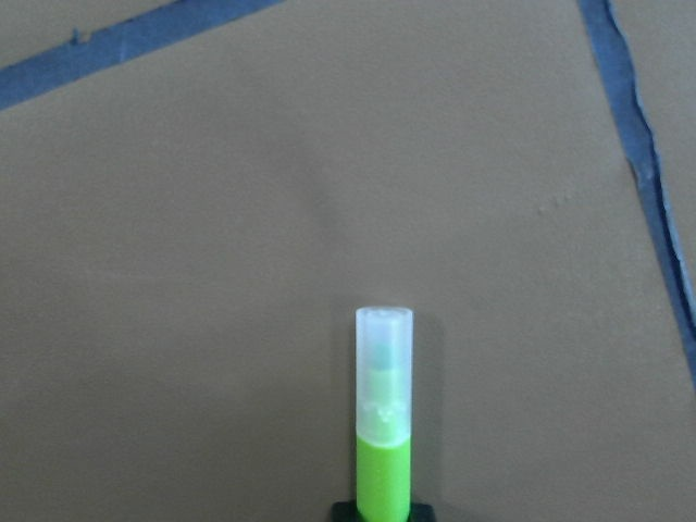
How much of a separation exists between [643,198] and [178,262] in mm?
137

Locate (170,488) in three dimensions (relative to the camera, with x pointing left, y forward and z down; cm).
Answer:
(5.4, 15.4, 6.9)

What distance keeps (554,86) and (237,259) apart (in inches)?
4.06

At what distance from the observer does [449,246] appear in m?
0.148

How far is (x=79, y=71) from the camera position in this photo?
139 mm

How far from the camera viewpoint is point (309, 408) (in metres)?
0.152

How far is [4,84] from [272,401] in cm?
11.7

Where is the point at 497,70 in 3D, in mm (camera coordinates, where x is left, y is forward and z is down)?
(-42, 143, -55)

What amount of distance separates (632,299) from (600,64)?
69 mm

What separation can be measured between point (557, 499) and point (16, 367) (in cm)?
16.9

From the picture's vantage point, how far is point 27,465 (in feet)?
0.498

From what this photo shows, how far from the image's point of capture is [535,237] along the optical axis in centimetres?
14.9

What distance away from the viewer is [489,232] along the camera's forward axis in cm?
14.8

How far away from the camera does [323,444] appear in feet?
0.504

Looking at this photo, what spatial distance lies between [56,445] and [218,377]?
0.053 metres

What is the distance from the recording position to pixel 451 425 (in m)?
0.154

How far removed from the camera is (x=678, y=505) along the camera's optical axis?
0.160 metres

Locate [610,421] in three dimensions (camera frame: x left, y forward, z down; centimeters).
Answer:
(-8.1, 15.6, 4.9)
